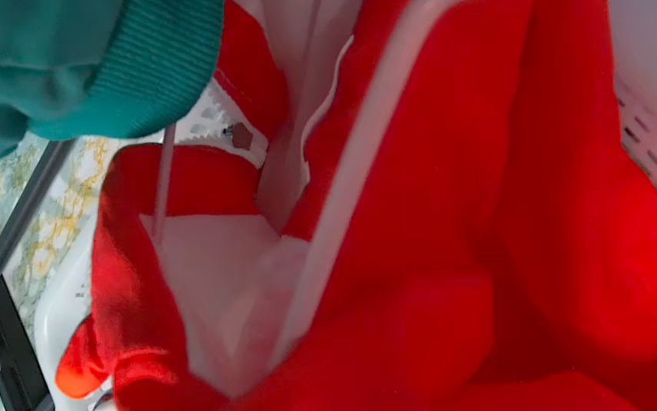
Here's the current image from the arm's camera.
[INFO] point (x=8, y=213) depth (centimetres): 49.4
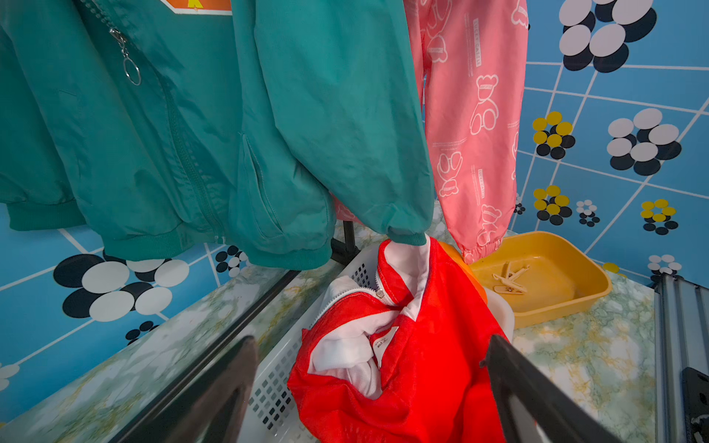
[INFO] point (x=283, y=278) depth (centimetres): 54.6
